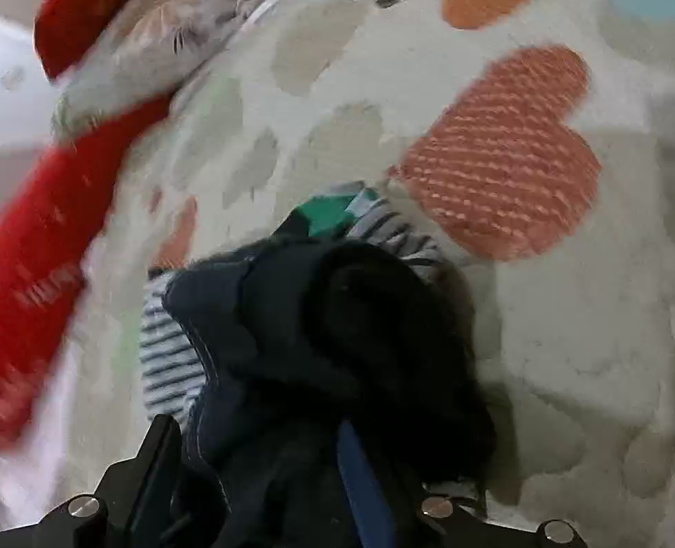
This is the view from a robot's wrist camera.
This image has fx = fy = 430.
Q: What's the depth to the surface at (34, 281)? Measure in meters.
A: roughly 0.652 meters
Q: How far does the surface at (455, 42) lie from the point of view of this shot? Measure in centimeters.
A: roughly 17.4 centimeters
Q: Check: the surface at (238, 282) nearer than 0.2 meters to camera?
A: yes
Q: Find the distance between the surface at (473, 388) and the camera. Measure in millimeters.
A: roughly 113 millimeters
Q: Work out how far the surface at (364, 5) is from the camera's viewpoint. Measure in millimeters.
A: roughly 258 millimeters
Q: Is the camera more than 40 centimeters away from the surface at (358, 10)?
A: no
